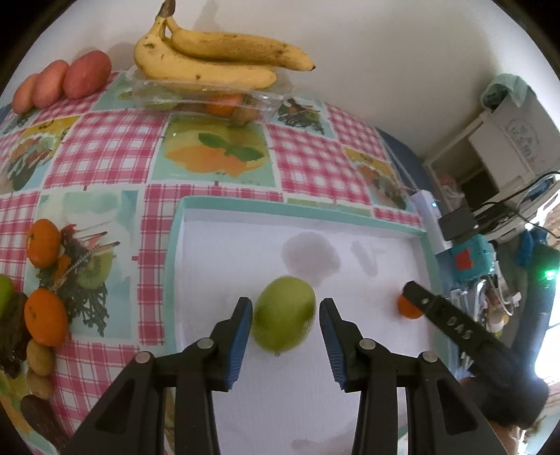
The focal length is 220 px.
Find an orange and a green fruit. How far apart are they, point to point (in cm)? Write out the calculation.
Orange: at (407, 312), depth ≈ 19.8 cm
Green fruit: at (284, 310), depth ≈ 11.2 cm
Gap in the image plane ≈ 13.8 cm
Depth gap = 19.8 − 11.2 = 8.6 cm
Distance = √(gap in the image plane² + depth gap²) = √(13.8² + 8.6²) = 16.3 cm
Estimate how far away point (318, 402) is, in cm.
14.0
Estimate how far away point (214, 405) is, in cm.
11.2
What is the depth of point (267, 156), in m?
0.210
